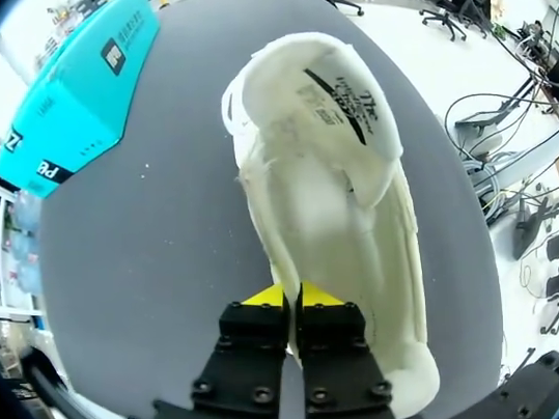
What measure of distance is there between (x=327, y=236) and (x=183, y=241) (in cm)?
13.3

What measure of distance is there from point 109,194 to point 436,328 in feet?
1.296

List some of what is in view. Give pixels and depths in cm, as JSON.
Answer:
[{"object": "sneaker", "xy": [332, 178], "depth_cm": 13.7}]

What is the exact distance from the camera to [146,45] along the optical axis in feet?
0.971

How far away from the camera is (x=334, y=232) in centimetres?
14.1

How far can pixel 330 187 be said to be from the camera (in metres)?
0.138

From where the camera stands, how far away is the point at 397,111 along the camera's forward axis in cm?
20.7

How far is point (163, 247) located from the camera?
0.630 feet

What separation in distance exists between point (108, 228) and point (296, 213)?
230mm

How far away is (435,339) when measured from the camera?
5.58 inches

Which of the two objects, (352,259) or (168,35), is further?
(168,35)

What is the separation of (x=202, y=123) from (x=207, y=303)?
18.8 cm

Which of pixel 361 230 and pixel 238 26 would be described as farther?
pixel 238 26

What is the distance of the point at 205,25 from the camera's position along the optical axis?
0.305 metres

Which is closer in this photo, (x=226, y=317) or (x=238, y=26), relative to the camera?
(x=226, y=317)

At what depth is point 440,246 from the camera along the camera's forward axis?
16.5cm

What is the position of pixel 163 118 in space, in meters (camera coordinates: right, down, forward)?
(-0.152, -0.116, 0.237)

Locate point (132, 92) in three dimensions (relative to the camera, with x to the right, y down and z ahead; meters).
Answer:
(-0.245, -0.188, 0.260)
